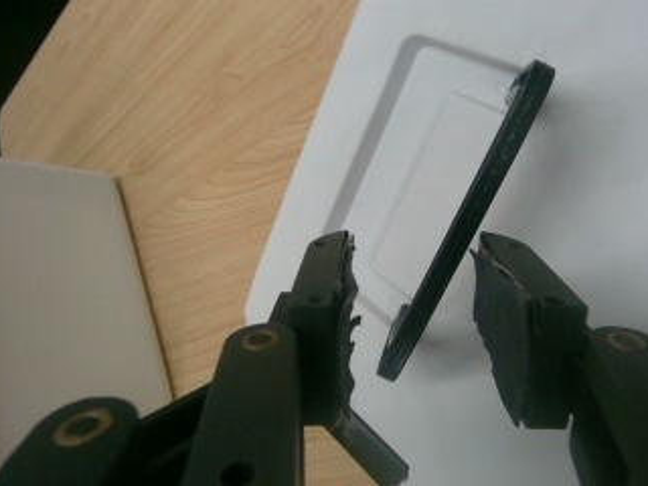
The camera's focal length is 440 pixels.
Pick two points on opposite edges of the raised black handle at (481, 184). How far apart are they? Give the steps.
Real size ≈ 10.3 cm
Edges: (386, 376), (542, 63)
Size in pixels = √((542 − 386)² + (376 − 63)²) = 350 px
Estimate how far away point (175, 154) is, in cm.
33.1
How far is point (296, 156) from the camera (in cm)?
25.8
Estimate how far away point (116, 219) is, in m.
0.358
